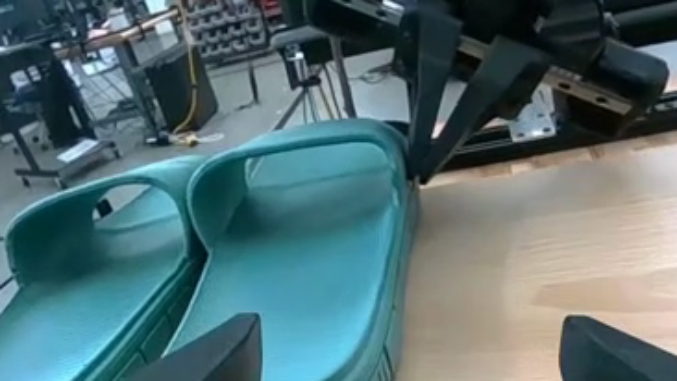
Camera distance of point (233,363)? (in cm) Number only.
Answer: 8.6
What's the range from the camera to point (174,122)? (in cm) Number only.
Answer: 441.8
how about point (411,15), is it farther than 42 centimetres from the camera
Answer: No.
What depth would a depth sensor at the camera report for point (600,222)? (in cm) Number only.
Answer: 26.0
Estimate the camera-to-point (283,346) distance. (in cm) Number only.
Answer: 19.0
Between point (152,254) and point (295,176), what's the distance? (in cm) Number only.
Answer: 7.9
